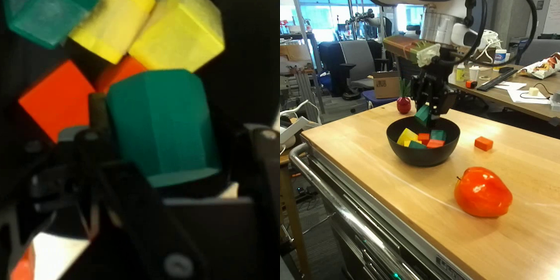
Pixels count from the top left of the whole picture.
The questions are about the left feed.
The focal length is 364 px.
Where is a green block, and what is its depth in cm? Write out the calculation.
Pixel: (167, 121)
Edges: (149, 71), (177, 184)
Apparent span = sqrt((177 - 149)^2 + (184 - 71)^2) = 116 px
Real span ≈ 4.6 cm
Distance = focal length * real span / apparent span = 364 * 4.6 / 116 = 14.4 cm
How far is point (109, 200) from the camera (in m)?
0.088
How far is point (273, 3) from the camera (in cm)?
16.7
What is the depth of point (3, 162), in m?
0.109
